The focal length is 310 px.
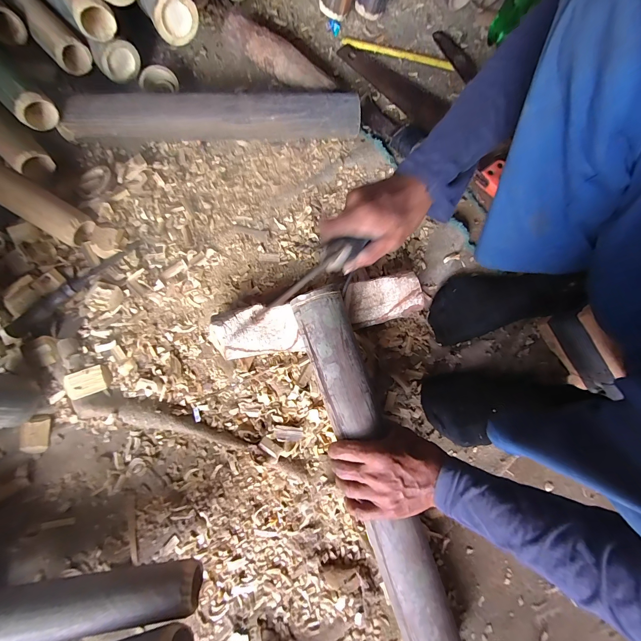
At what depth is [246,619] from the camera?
42.7 centimetres

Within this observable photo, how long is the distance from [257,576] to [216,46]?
0.965 m

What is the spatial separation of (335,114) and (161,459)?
641 millimetres

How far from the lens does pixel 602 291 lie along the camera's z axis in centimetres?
38.8

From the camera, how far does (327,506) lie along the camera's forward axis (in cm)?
46.6

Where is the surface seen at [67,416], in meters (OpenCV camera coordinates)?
(-0.386, 0.147, 0.471)

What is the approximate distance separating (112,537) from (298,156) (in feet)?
2.265

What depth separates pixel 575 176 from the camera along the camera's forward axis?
274 mm

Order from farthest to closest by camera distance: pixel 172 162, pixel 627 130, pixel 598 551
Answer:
1. pixel 172 162
2. pixel 598 551
3. pixel 627 130

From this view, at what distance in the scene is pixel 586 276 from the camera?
417 millimetres

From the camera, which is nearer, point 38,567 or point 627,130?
point 627,130

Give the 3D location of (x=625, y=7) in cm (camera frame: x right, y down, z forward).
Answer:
(18.5, -18.9, 18.7)

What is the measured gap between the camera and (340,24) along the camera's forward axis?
0.672m

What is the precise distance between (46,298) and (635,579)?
30.20 inches

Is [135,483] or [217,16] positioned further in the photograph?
[217,16]

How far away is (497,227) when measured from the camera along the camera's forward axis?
369mm

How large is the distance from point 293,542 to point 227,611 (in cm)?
12.2

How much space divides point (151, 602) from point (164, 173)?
0.637 meters

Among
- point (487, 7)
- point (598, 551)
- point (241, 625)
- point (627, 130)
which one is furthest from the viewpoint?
point (487, 7)

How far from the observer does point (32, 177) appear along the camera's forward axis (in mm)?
498

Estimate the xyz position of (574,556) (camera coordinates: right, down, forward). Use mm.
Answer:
(220, 205, 268)

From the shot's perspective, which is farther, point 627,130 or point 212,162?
point 212,162

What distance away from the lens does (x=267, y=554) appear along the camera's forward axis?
44.7 centimetres
